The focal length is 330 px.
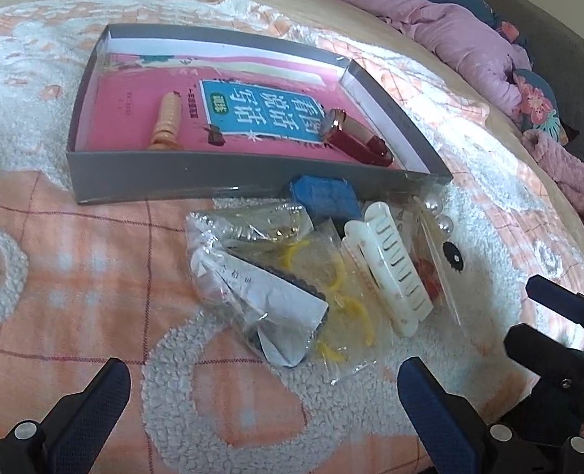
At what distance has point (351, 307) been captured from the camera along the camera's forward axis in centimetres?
17.6

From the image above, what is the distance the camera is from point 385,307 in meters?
0.179

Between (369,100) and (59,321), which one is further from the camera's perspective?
(369,100)

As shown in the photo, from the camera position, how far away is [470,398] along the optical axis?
0.188m

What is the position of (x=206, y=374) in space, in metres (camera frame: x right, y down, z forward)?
(-0.039, 0.063, 0.139)

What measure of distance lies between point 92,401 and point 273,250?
124 millimetres

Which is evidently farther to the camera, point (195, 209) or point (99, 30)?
point (99, 30)

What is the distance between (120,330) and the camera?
13.3 cm

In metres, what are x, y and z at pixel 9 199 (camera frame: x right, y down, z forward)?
(-0.168, -0.029, 0.144)

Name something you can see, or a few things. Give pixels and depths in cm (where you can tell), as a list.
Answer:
- blue box (324, 196): 20.8 cm
- red-strapped watch (356, 137)
- crumpled pink quilt (449, 22): 93.9 cm
- grey tray (262, 182): 20.8 cm
- pearl clip (439, 214): 25.7 cm
- beige spiral hair tie (169, 119)

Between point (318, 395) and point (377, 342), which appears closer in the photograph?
point (318, 395)

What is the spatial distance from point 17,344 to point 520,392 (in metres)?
0.363

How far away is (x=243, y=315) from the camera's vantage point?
14.5 centimetres

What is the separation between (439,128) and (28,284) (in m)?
0.525

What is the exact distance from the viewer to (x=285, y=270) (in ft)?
0.563

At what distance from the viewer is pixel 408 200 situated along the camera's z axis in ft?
0.922

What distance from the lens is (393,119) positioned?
1.129 feet

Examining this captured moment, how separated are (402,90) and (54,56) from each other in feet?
1.539
